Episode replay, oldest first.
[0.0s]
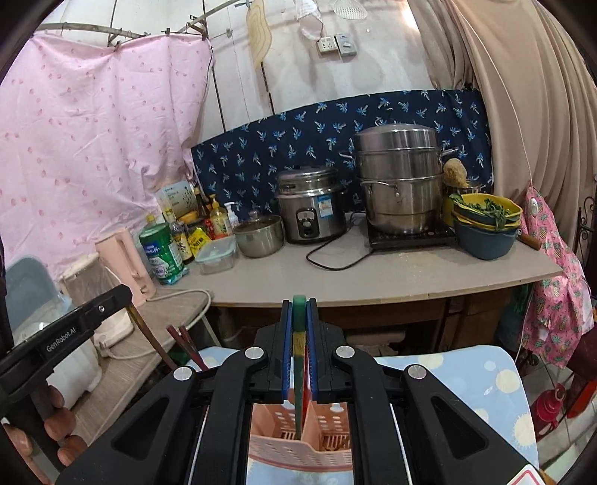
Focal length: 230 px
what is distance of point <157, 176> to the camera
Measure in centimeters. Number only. 89.0
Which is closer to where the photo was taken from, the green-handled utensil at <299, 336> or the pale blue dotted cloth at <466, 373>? green-handled utensil
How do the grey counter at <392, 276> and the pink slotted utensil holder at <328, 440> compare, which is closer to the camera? pink slotted utensil holder
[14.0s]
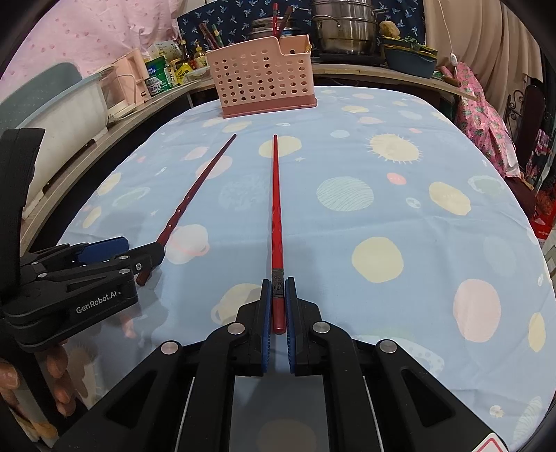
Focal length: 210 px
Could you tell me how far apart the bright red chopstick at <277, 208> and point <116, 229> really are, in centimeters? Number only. 19.5
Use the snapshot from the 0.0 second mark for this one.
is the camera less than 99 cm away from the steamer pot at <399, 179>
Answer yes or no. Yes
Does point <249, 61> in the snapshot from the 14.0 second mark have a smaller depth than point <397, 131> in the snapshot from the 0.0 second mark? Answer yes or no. Yes
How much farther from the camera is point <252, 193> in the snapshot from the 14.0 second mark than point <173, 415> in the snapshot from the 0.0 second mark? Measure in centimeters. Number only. 15.1
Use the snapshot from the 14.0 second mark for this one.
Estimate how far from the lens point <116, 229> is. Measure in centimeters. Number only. 20.3
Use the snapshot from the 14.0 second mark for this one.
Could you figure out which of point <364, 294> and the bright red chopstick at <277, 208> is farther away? bright red chopstick at <277, 208>
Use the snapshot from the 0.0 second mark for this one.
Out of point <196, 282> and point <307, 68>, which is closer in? point <196, 282>
